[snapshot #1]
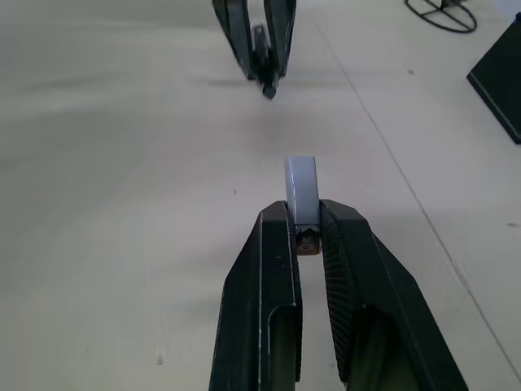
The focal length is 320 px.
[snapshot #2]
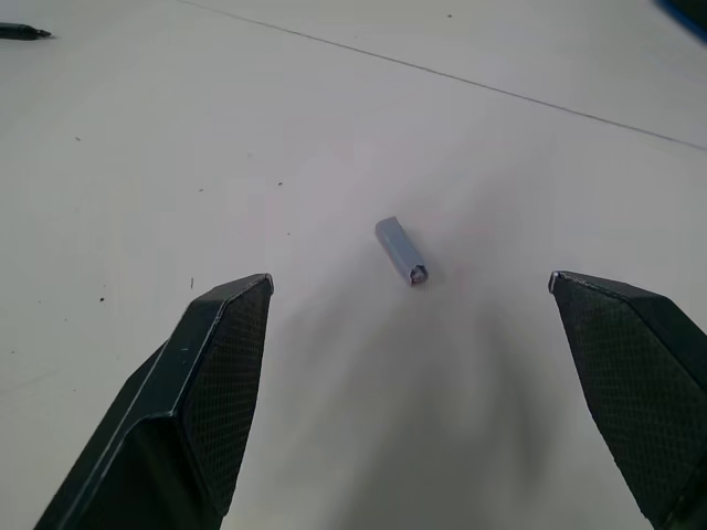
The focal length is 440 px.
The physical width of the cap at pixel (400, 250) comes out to 0.4 inches.
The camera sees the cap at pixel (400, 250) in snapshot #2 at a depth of 6.6 inches.
